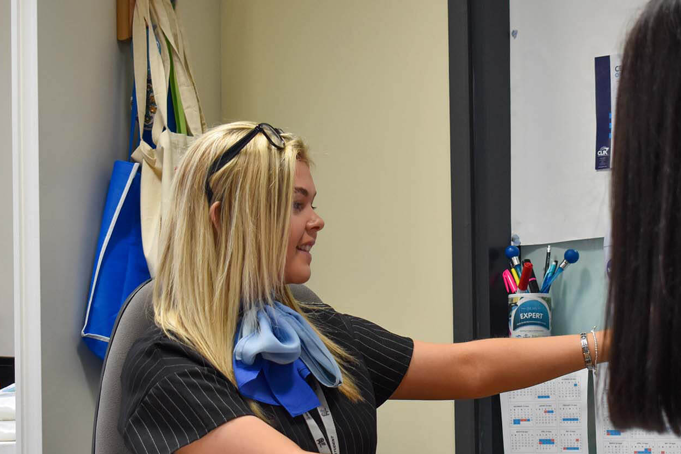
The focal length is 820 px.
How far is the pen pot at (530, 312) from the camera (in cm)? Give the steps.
Edge pixels: (530, 292), (530, 338)
Physical span parallel to the image plane: about 10.4 cm
Apparent span = 338 - 292 = 46 px
Depth = focal length * physical span / apparent span = 820 * 10.4 / 46 = 185.4 cm
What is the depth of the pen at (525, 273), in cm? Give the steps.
Edge pixels: (529, 259), (523, 291)
Physical span parallel to the image plane: about 7.6 cm
Apparent span = sqrt((529 - 523)^2 + (291 - 259)^2) = 33 px
Depth = focal length * physical span / apparent span = 820 * 7.6 / 33 = 188.8 cm
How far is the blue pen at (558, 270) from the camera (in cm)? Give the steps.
Edge pixels: (577, 250), (539, 291)
Physical span parallel to the image plane: about 13.0 cm
Apparent span = sqrt((577 - 539)^2 + (291 - 250)^2) = 56 px
Depth = focal length * physical span / apparent span = 820 * 13.0 / 56 = 190.4 cm
